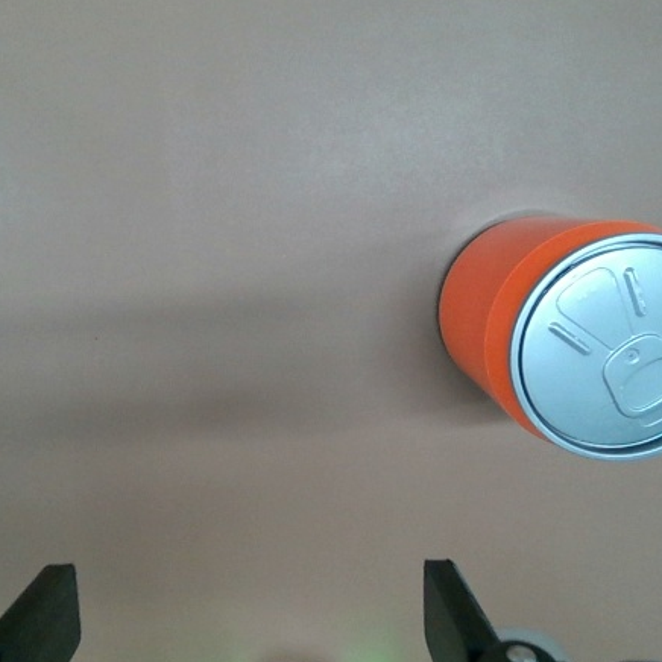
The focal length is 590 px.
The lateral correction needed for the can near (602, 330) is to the right.
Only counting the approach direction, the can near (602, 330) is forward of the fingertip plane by 24.6 centimeters.
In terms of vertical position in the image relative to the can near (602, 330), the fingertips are further down.
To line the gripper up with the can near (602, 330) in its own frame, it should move 22.9 centimeters to the right and 4.9 centimeters up.
